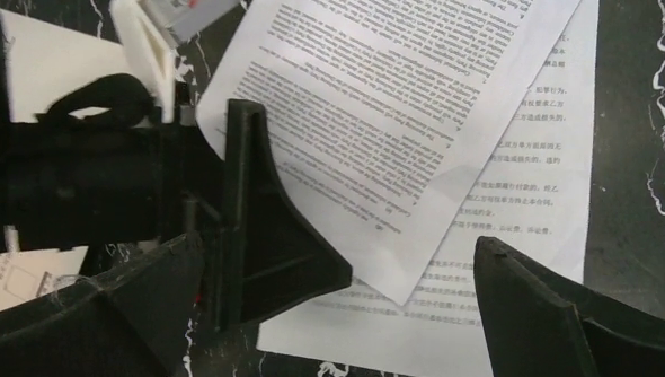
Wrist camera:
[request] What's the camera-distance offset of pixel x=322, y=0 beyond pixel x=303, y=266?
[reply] 10.5 centimeters.
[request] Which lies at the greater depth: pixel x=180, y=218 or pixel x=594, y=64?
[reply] Pixel x=594, y=64.
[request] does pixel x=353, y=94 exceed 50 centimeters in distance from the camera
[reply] No.
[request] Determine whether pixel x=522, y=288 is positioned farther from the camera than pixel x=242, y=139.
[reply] No.
